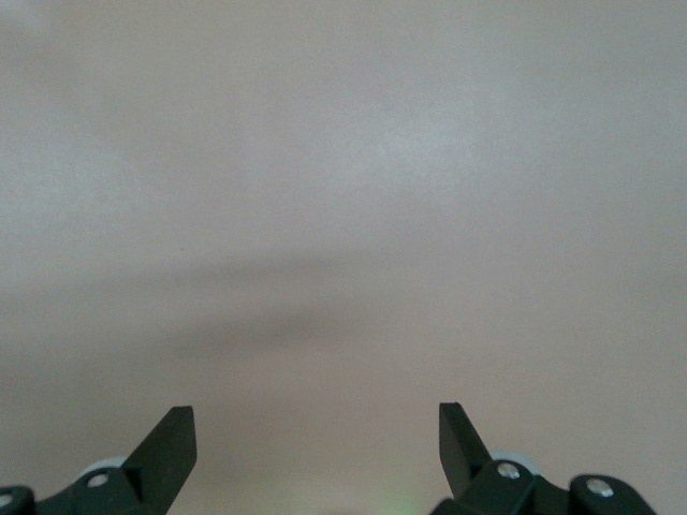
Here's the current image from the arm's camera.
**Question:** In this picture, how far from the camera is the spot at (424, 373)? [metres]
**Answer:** 0.650 metres

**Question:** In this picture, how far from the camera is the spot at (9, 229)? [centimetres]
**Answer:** 62.0 centimetres

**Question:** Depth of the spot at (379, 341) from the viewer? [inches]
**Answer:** 25.3 inches

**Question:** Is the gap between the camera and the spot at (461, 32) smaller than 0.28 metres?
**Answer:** no

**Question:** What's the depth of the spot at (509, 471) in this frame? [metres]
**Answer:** 0.105 metres

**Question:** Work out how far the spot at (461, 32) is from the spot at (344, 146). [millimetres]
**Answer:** 223 millimetres

